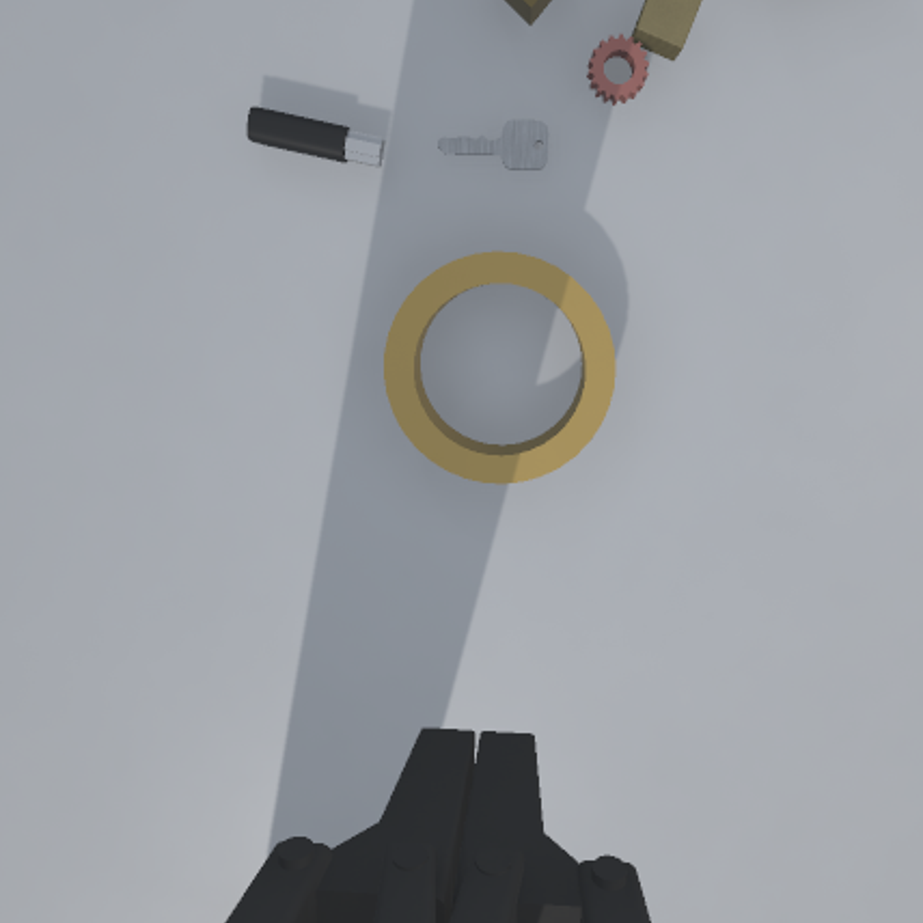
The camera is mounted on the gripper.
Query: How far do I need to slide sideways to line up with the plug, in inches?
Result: Left by 3.5 inches
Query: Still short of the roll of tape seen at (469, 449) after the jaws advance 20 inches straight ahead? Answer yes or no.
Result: No
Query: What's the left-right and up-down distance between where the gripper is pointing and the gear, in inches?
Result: Right by 1.7 inches; up by 7.1 inches
